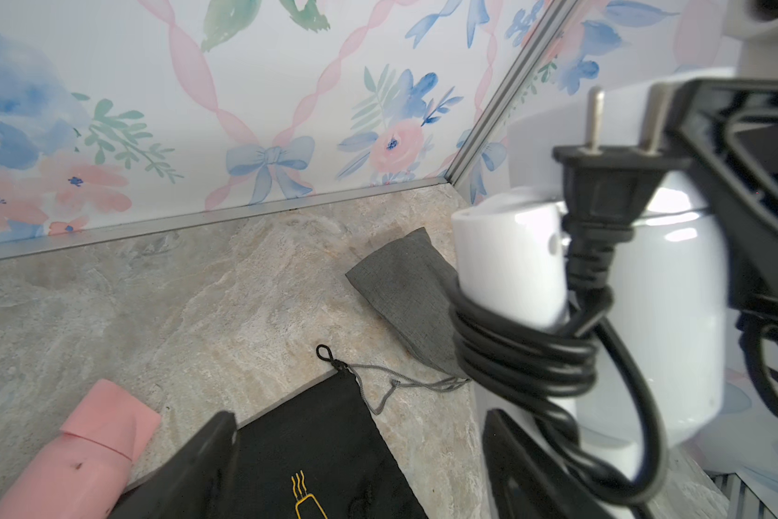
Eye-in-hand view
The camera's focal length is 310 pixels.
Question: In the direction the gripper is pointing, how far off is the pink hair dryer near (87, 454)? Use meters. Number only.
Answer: 0.077

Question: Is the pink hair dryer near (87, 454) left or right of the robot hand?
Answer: left

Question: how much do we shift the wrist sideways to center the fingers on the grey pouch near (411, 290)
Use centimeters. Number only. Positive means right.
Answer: 6.9

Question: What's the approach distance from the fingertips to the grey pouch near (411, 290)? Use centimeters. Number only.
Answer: 30.8

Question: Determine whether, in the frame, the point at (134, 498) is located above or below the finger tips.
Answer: below

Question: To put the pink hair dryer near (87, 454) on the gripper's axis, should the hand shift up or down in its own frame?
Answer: down

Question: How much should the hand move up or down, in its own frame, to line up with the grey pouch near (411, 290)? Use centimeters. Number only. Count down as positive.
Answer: 16.7

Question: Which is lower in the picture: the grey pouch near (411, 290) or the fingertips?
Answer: the fingertips

